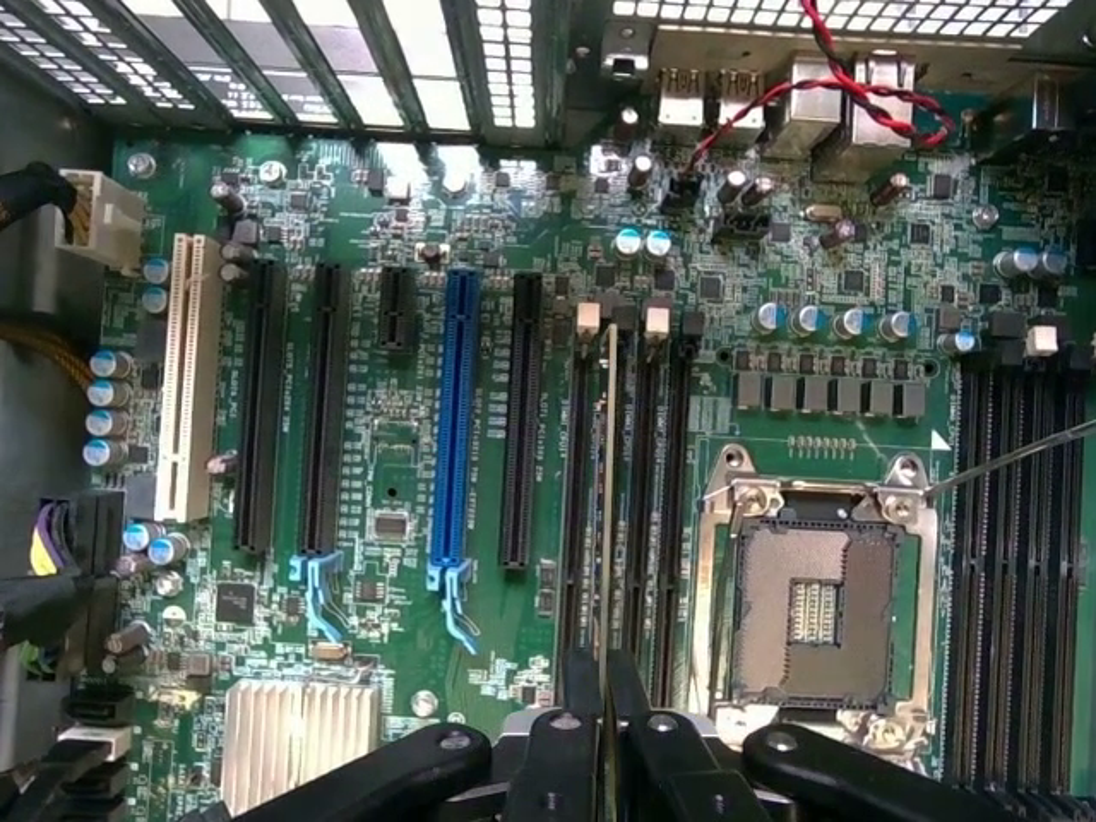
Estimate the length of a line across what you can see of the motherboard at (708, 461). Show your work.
Physical size ≈ 31.0 cm
Edges: (99, 481), (1080, 450)
Size in the image = √((1080 - 99)² + (481 - 450)²) = 981 px
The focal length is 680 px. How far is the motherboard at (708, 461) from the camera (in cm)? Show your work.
Distance = focal length × physical size / size in the image = 680 × 31.0 / 981 = 21.5 cm
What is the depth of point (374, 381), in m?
0.214
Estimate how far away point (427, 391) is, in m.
0.214
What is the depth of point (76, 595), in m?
0.158
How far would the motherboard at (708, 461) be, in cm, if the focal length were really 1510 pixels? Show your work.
Distance = focal length × physical size / size in the image = 1510 × 31.0 / 981 = 47.7 cm
